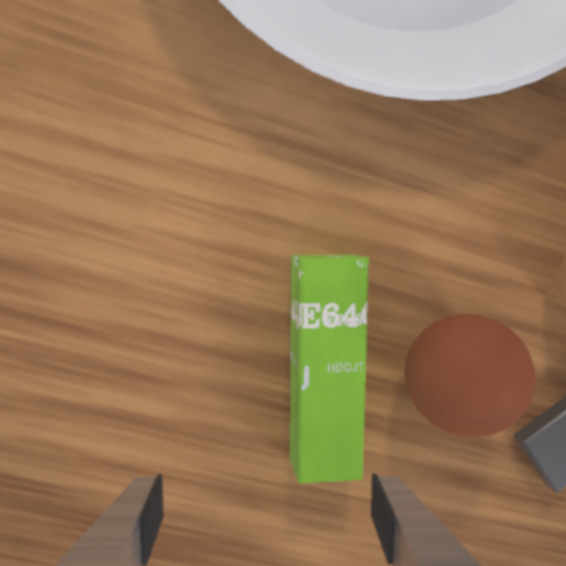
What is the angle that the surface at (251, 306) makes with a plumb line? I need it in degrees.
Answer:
90
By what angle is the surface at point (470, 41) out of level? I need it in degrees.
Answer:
24
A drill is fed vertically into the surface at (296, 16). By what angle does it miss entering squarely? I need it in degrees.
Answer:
27
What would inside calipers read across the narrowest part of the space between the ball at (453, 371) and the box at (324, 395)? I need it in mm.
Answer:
15
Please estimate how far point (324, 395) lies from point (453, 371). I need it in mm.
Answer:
43
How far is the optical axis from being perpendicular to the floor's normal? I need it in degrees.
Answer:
80
